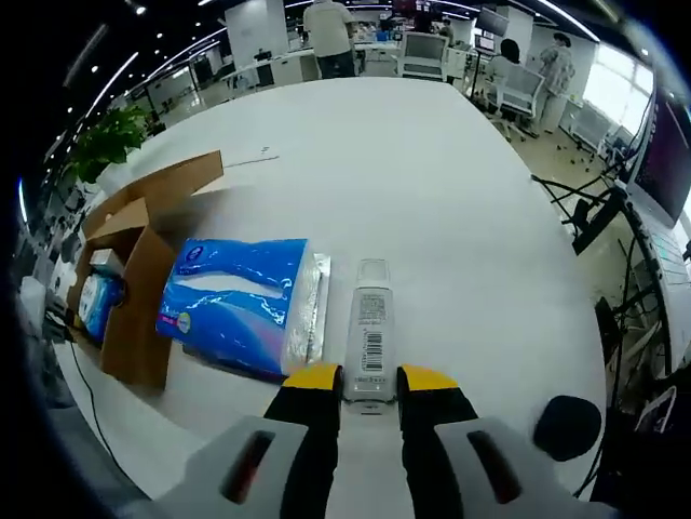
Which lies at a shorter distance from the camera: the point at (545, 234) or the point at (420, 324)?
The point at (420, 324) is in front.
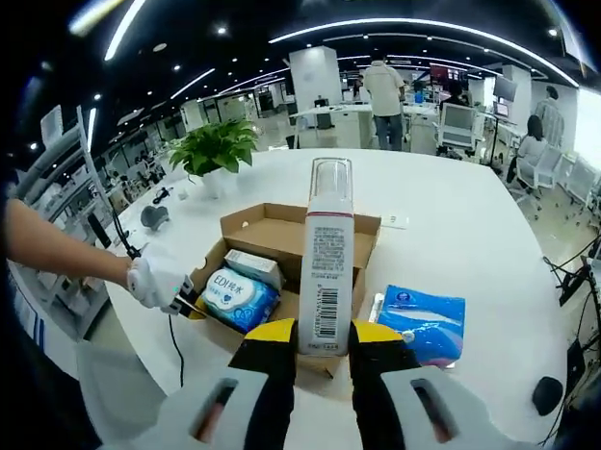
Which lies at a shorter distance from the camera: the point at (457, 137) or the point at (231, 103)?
The point at (457, 137) is in front.
